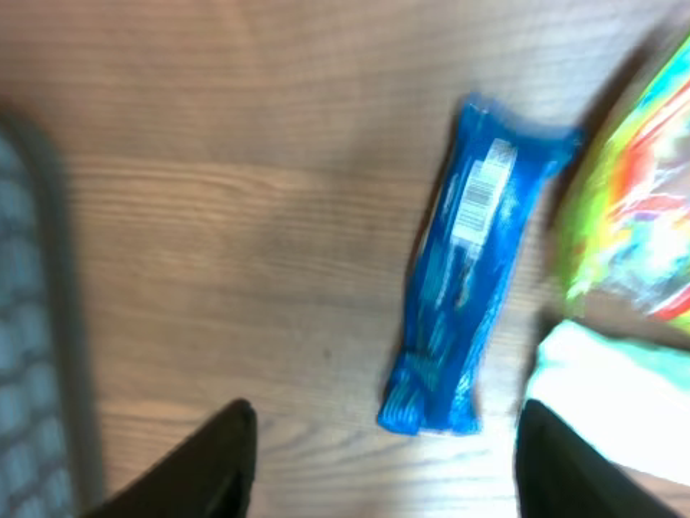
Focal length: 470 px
> Should the operator aim the camera further left or right to push the blue bar wrapper out of the frame sooner?
Left
> From the camera's view, which way should the gripper move to get away from the blue bar wrapper: left or right?
Left
